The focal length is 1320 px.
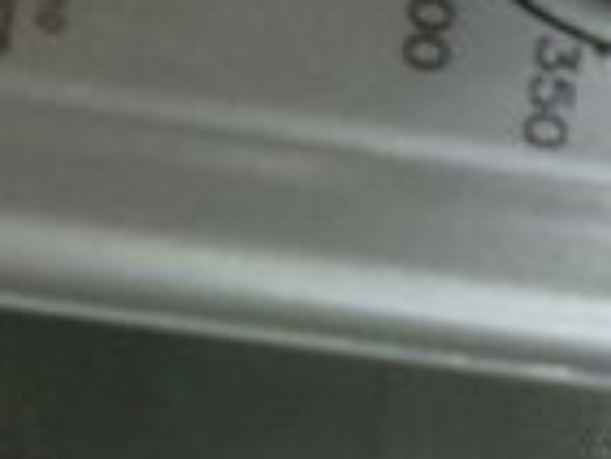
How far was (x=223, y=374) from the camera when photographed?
431mm

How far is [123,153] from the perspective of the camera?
0.241 ft

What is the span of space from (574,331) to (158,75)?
28mm

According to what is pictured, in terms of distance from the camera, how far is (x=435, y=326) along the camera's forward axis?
7.8cm

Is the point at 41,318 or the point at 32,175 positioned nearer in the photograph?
the point at 32,175

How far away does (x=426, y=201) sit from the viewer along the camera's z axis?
76 millimetres

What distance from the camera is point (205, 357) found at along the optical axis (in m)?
0.432

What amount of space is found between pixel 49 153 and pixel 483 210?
2.5cm

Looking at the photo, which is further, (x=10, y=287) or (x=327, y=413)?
(x=327, y=413)

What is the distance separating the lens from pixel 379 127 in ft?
0.249

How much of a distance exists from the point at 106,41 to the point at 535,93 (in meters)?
0.025

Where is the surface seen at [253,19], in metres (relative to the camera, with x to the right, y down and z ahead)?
(-0.003, -0.012, 0.075)

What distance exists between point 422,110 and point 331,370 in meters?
0.358

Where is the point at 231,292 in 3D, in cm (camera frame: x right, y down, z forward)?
(-0.4, 0.4, 7.6)

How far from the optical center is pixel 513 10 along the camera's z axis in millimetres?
77

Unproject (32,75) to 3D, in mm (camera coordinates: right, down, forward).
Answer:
(-15, -8, 73)

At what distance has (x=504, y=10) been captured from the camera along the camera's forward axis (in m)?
0.077

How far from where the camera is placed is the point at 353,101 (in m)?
0.076
